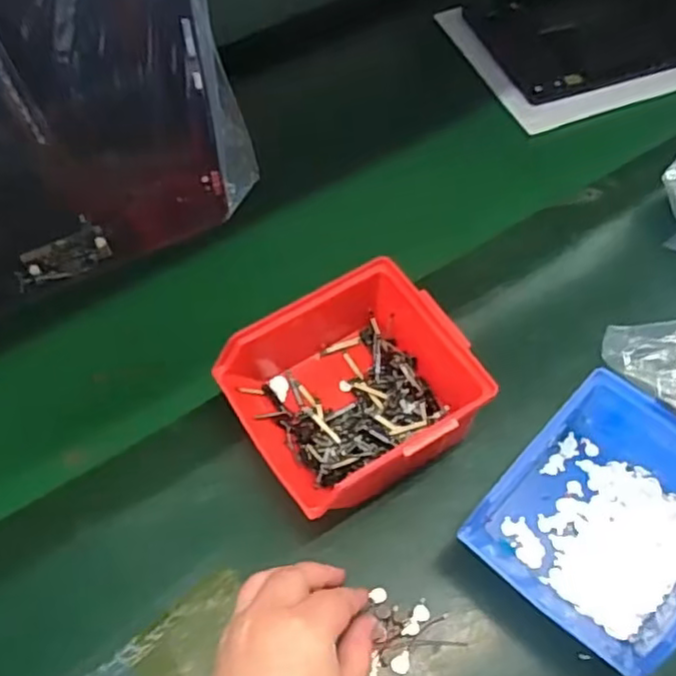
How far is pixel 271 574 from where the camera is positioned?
0.339 m

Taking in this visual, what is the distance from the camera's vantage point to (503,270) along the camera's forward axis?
528 millimetres

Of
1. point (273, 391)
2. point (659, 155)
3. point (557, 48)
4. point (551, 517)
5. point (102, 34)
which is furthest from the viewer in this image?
point (557, 48)

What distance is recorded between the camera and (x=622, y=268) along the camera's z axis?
0.533 meters

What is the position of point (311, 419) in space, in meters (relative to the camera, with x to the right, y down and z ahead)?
(-0.017, 0.055, 0.425)

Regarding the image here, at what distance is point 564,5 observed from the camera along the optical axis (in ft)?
2.341

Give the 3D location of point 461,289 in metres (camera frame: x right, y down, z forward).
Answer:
(0.094, -0.033, 0.515)

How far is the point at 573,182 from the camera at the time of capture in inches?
22.32

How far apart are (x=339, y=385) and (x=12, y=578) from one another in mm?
243

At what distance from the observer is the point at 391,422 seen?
0.429 metres

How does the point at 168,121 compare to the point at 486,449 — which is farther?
the point at 486,449

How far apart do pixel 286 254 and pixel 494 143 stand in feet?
0.696

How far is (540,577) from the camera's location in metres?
0.382

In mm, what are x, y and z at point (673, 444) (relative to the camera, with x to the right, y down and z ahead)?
(200, 65, 386)

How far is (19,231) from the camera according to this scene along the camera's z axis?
28.6 cm

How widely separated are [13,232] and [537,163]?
1.458 ft

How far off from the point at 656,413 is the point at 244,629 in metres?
0.265

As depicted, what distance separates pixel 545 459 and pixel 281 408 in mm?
178

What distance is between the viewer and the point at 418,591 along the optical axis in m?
0.380

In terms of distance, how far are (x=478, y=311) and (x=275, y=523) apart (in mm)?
225

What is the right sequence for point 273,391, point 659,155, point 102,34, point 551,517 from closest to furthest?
point 102,34, point 551,517, point 273,391, point 659,155

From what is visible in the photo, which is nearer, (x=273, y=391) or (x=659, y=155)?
(x=273, y=391)
